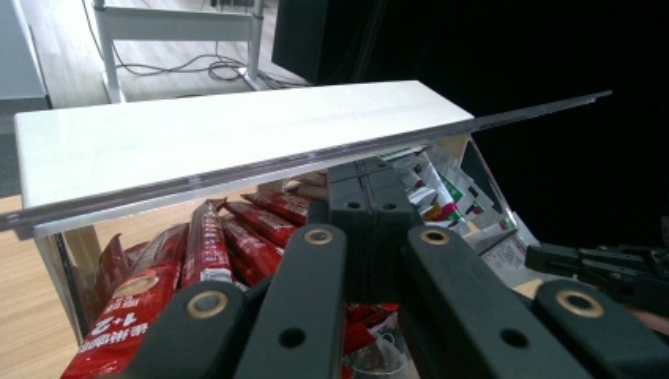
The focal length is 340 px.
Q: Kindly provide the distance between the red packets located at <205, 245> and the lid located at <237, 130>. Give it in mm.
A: I'd say 60 mm.
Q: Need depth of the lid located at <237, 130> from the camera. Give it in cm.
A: The camera is 17.8 cm from the lid located at <237, 130>.
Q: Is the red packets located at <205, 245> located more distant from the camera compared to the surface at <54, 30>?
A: No
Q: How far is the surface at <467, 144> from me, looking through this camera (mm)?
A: 265 mm, roughly.
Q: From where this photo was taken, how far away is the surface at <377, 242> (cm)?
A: Estimated at 9.1 cm.
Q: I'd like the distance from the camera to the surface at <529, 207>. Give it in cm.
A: Estimated at 127.7 cm.
